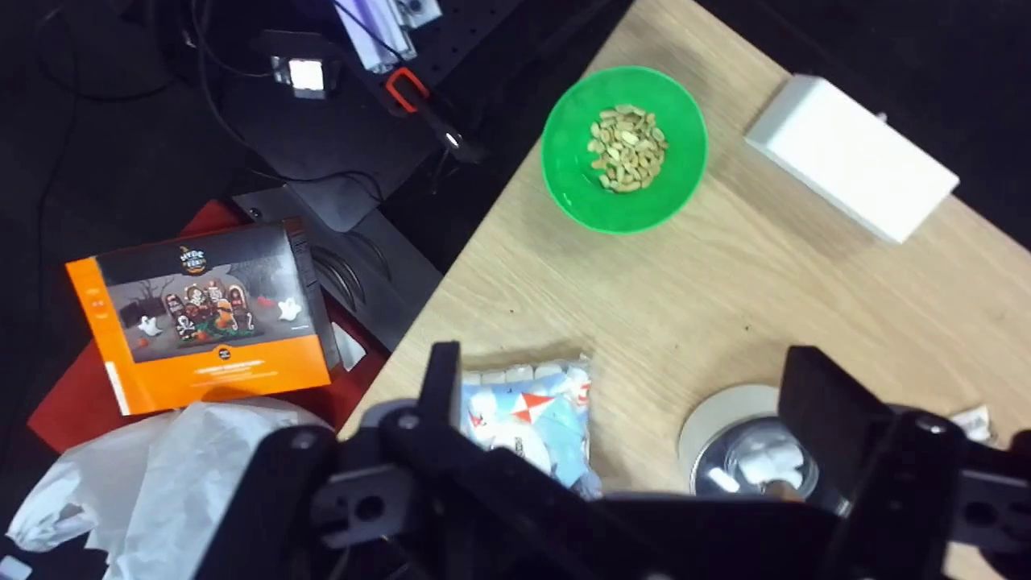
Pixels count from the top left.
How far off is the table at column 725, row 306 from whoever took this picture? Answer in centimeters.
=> 66.5
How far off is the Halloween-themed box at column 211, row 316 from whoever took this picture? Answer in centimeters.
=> 86.6
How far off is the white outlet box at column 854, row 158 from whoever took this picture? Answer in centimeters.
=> 56.1
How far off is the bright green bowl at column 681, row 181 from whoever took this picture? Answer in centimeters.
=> 58.6
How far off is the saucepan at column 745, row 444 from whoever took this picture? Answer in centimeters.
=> 64.5
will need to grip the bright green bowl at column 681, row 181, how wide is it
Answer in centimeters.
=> 15.7
